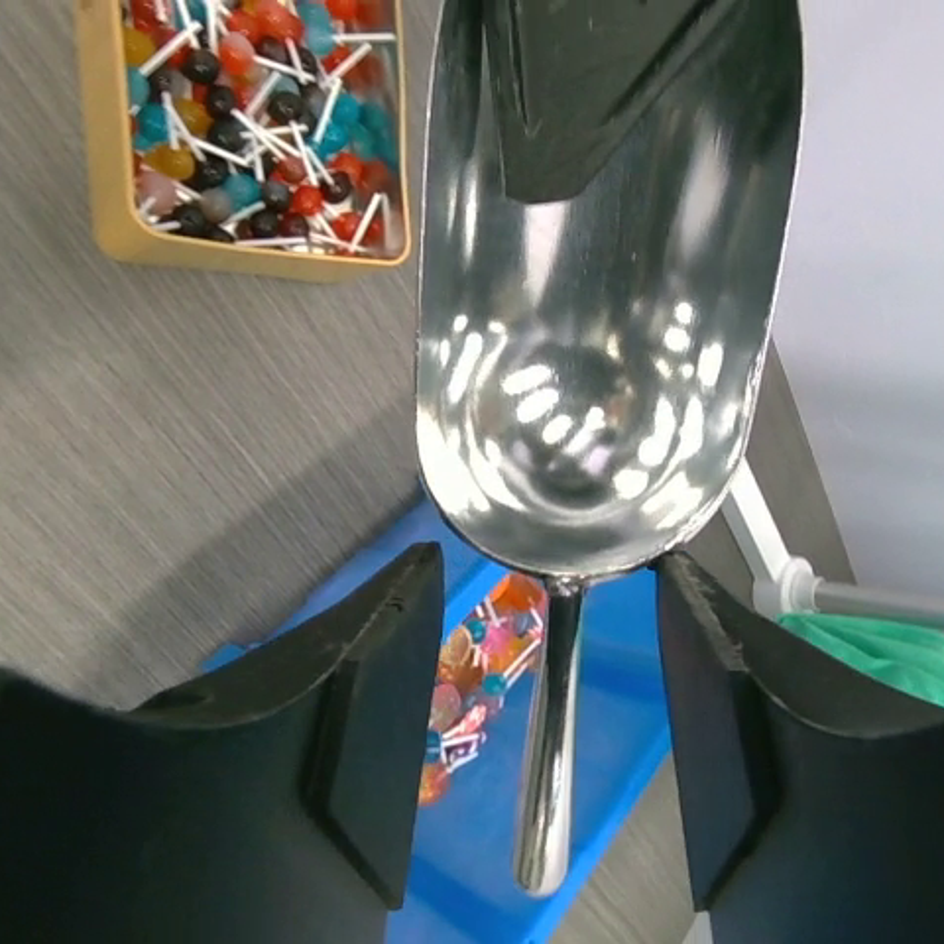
the blue bin seen at (x=467, y=899) left/right of gripper = Left.
tool tip to the metal scoop seen at (x=596, y=319) = 4.8 cm.
